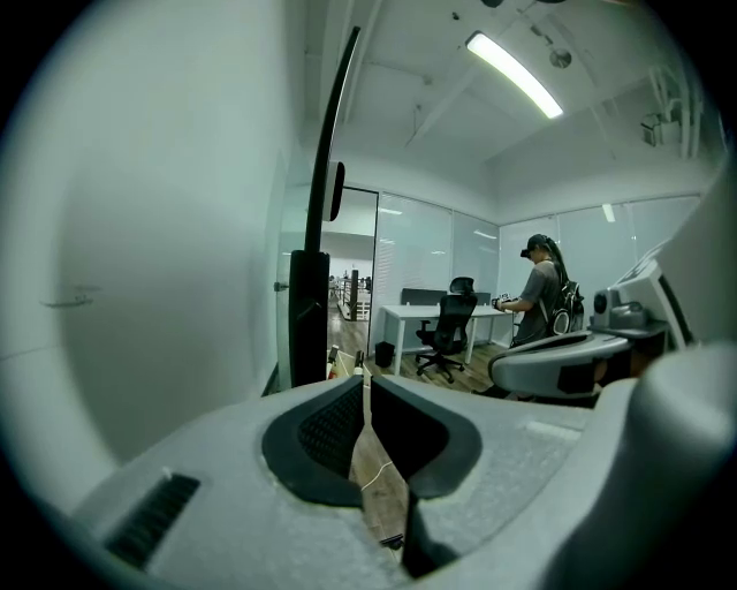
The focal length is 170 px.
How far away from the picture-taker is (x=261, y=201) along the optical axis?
1083 millimetres

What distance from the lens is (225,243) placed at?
719mm

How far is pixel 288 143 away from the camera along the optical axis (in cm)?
134.1

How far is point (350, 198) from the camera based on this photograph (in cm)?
235.6

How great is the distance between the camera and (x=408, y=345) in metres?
2.55

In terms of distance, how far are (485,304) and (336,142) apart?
3.72m

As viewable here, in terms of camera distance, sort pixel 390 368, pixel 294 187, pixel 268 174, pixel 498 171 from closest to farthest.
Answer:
pixel 268 174, pixel 294 187, pixel 390 368, pixel 498 171

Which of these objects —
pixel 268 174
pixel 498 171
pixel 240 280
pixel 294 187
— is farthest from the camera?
pixel 498 171

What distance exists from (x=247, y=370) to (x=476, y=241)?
3.59 m

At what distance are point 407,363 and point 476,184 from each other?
336.5 centimetres

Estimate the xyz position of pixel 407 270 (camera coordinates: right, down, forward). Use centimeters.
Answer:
(55.1, -33.5, 249.9)

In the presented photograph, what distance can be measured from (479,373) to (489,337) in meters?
1.34

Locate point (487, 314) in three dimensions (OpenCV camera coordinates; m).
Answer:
(1.818, 0.324, 2.367)

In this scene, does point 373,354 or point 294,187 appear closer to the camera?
point 294,187

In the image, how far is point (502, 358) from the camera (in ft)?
0.36

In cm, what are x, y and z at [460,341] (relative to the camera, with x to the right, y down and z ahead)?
(105.9, 57.1, 186.2)

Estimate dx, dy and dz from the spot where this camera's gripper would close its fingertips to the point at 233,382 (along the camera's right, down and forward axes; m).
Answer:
(-0.825, 0.481, 0.708)

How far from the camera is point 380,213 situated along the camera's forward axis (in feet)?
7.60

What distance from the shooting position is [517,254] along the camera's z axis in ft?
8.49

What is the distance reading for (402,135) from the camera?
223.3 cm

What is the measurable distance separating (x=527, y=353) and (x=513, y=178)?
412.3 cm

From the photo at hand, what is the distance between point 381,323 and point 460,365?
4.102 ft

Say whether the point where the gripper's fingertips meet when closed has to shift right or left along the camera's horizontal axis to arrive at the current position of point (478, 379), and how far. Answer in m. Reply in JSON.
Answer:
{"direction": "right", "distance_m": 1.384}

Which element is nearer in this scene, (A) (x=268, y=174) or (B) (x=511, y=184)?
(A) (x=268, y=174)

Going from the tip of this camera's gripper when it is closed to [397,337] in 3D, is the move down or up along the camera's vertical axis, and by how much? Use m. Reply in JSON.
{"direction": "down", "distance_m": 0.460}

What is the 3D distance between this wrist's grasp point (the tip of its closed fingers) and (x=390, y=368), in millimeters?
2314

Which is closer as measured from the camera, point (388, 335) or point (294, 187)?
point (294, 187)
